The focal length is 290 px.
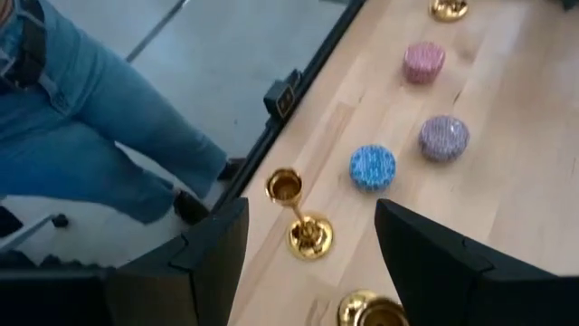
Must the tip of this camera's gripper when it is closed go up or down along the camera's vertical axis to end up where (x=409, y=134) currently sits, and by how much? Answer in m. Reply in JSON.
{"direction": "up", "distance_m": 0.060}

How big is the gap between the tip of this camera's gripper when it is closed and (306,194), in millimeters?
339

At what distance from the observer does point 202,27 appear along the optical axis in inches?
77.44

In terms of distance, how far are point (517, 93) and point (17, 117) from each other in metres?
0.918

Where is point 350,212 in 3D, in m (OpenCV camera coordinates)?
(0.090, 0.074, 0.421)

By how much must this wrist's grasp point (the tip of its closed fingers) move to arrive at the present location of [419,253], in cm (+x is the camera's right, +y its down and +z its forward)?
(2.4, 0.6, -3.2)

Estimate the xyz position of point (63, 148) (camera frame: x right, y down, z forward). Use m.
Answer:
(-0.539, -0.031, 0.697)

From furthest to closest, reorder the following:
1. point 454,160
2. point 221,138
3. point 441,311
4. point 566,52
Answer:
point 221,138
point 566,52
point 454,160
point 441,311

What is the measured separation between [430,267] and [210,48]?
1997 millimetres

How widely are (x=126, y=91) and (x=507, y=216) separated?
0.838 metres

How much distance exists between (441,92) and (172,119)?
29.44 inches

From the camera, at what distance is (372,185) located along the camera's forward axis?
15.47 inches

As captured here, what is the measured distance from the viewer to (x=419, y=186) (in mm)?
418

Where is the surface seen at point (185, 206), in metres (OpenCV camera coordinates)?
(-0.443, 0.199, 1.269)

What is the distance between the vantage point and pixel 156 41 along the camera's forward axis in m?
1.984

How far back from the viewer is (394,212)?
9.1cm

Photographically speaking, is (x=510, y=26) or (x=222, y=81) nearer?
(x=510, y=26)

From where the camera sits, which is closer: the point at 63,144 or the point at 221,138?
the point at 63,144

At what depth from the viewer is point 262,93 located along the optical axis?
1591mm

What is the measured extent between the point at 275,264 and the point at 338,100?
0.291m

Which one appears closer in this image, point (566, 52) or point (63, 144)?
point (566, 52)

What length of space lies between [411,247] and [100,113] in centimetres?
83.4

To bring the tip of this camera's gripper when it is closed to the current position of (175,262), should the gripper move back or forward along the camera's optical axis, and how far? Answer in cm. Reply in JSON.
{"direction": "back", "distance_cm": 4.8}

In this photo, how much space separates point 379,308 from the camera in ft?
1.171

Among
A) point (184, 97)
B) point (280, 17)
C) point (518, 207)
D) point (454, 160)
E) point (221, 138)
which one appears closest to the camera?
point (518, 207)

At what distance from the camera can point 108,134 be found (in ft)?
2.609

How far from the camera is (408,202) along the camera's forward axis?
411 mm
